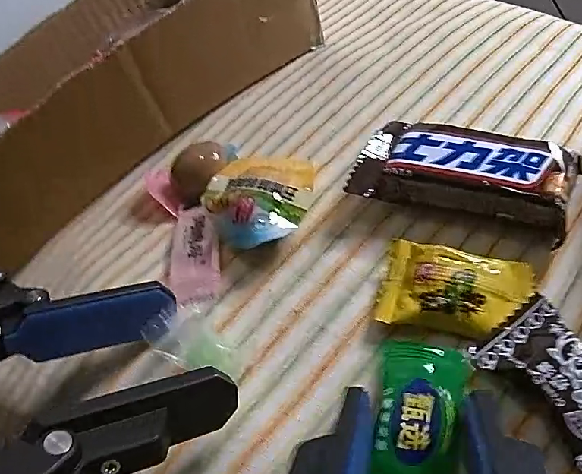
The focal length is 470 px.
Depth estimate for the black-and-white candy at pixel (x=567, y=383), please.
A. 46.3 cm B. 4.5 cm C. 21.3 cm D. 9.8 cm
D.

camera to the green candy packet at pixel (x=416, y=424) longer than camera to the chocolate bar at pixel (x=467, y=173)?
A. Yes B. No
B.

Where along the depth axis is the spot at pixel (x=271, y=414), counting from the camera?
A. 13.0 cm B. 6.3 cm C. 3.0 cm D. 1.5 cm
A.

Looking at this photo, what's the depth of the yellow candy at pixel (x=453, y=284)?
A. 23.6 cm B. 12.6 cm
B.

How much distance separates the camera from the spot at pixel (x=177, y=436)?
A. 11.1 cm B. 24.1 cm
A.

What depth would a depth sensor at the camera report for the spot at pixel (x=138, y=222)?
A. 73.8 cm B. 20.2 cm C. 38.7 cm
B.

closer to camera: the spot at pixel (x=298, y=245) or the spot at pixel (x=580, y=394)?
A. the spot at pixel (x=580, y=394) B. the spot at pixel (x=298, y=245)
A.

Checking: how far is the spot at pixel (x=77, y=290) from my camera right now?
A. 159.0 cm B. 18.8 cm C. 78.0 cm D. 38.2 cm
B.

